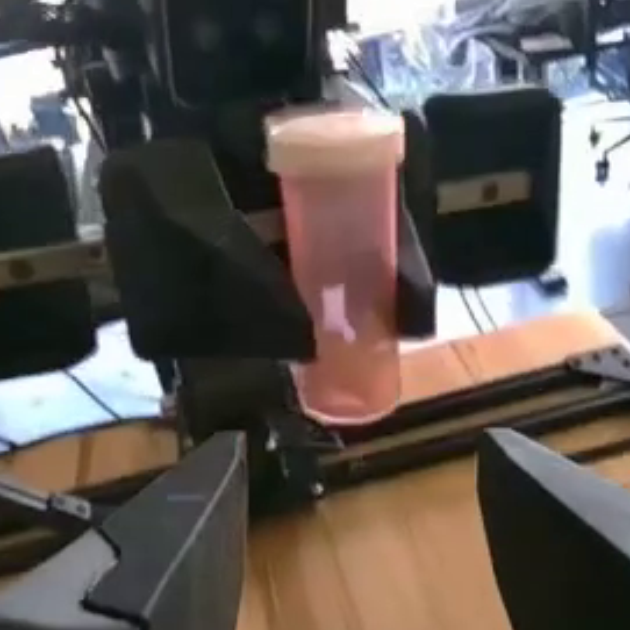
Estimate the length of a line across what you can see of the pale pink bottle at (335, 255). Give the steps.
True span ~ 6.7 cm
Endpoints: (335, 110), (335, 421)
Apparent span = 421 - 110 = 311 px
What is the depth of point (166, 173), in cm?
19.4
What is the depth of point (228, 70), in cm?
21.7
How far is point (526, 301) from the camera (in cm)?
243.9
